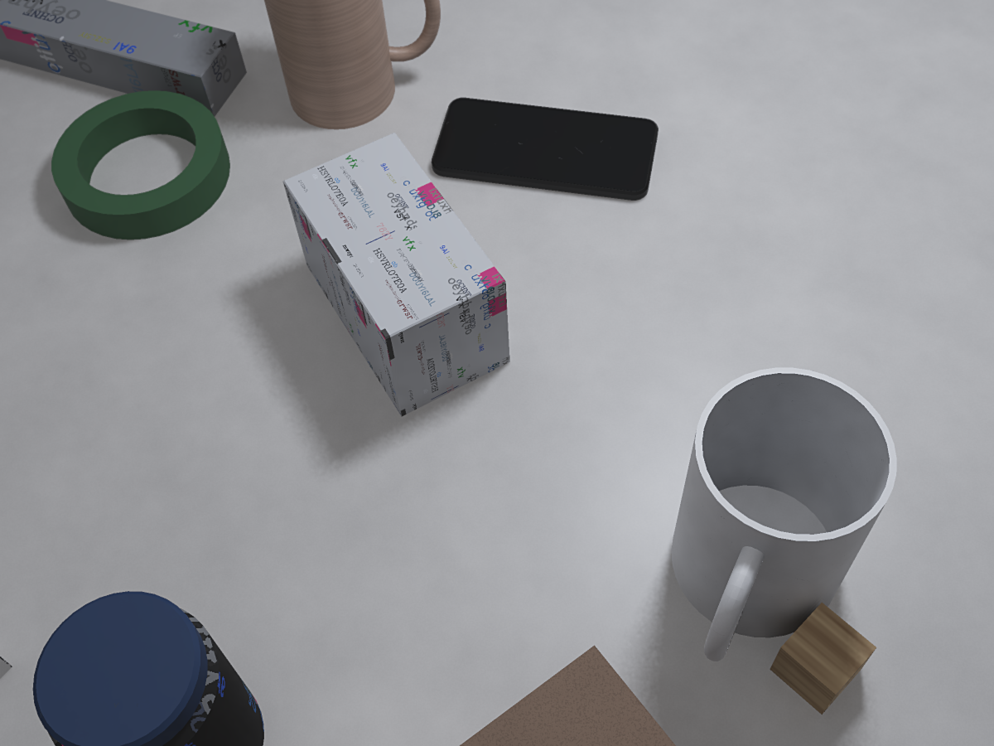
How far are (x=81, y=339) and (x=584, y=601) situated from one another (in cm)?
33.8

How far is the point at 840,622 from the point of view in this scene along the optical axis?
0.53 m

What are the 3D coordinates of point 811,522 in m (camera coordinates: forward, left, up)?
(0.586, -0.163, -0.078)

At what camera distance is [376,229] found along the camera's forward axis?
610 mm

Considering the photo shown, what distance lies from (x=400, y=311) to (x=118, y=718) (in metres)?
0.24

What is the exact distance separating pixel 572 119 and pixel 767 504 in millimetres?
296

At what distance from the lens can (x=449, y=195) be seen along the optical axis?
72.5 cm

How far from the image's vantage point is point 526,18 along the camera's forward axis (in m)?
0.81

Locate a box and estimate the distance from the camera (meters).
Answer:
(401, 272), 0.593 meters

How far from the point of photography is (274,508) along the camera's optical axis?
607mm

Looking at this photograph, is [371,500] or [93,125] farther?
[93,125]

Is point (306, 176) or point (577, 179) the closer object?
point (306, 176)

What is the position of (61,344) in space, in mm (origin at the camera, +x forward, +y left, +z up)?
(672, 259, 17)

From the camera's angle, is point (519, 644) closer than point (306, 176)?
Yes

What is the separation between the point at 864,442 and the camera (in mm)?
510

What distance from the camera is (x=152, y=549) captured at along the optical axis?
1.957 feet

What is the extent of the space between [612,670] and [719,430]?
0.399ft

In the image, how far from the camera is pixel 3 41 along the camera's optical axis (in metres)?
0.79
